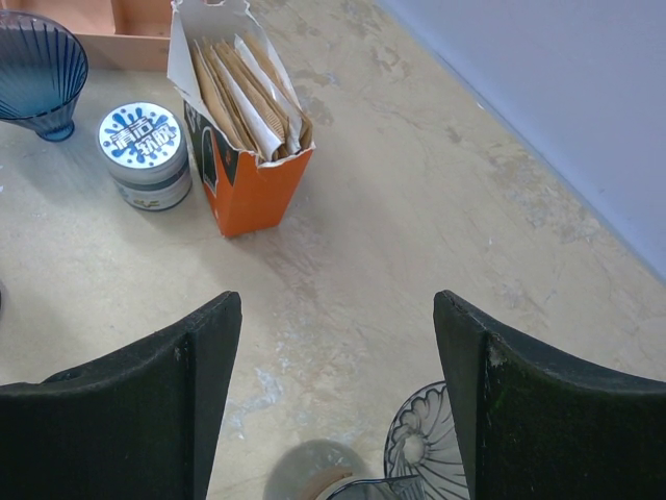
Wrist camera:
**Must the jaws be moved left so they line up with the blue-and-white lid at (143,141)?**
Yes.

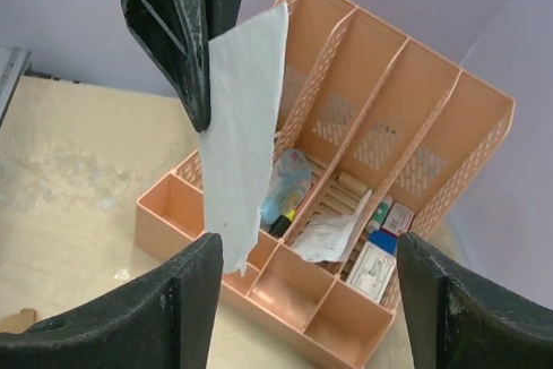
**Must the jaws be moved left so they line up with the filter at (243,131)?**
Yes.

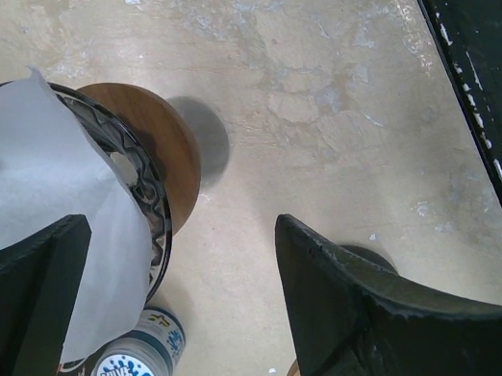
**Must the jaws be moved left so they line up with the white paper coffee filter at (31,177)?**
Yes.

